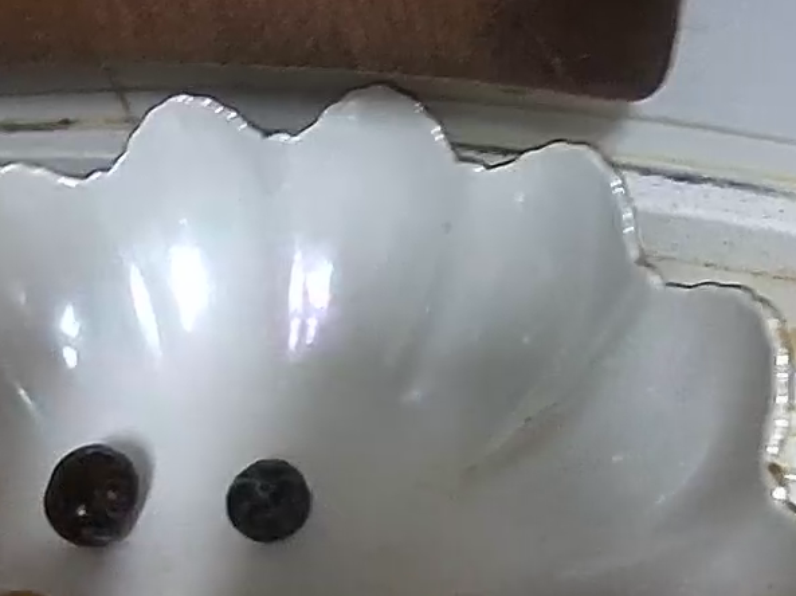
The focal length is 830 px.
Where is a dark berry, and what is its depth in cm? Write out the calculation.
Position in the image: (273, 500)
Opposite edges: (234, 527), (302, 476)
Apparent size = √((302 − 234)² + (527 − 476)²) = 85 px
Physical size ≈ 2.3 cm
Distance = focal length × physical size / apparent size = 830 × 2.3 / 85 = 22.5 cm
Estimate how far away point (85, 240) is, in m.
0.230
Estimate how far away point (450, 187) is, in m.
0.217
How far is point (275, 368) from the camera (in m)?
0.239
